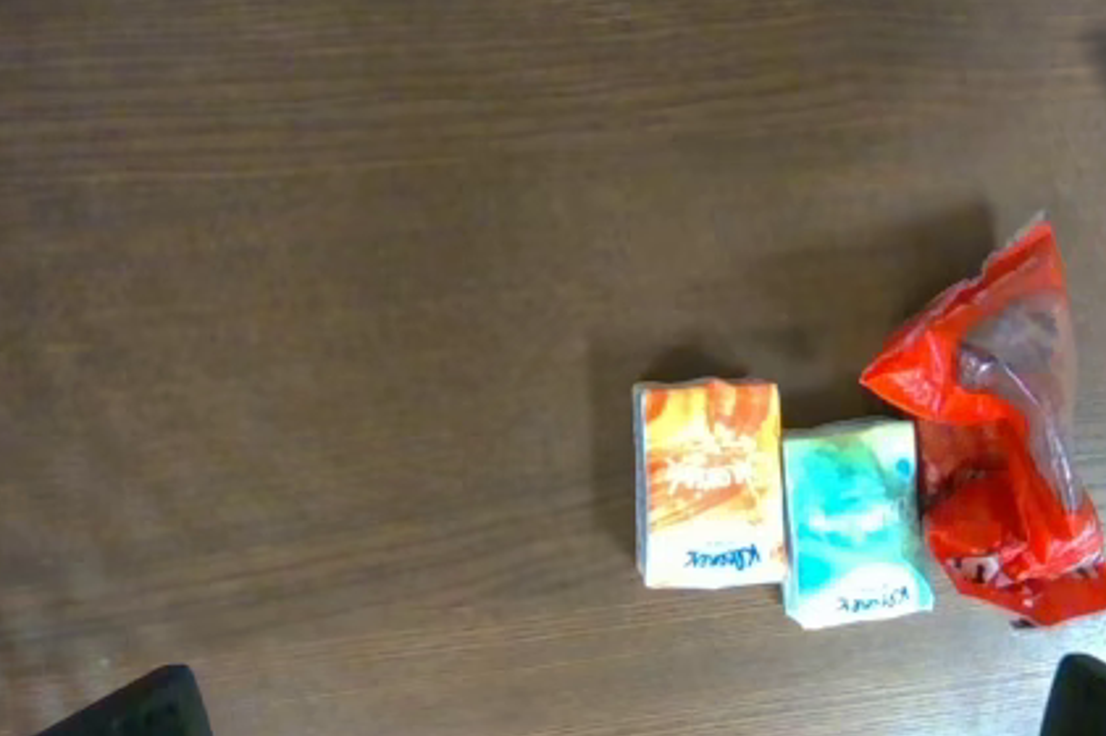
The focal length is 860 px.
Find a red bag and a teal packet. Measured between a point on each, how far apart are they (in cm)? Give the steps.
Red bag: at (973, 369), depth ≈ 30.2 cm
Teal packet: at (849, 461), depth ≈ 31.7 cm
Gap across the image ≈ 5.2 cm
Depth gap = 31.7 - 30.2 = 1.5 cm
Distance = sqrt(gap across the image^2 + depth gap^2) = sqrt(5.2^2 + 1.5^2) = 5.4 cm
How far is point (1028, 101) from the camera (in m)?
0.348
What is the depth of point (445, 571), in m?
0.333
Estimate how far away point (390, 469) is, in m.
0.330
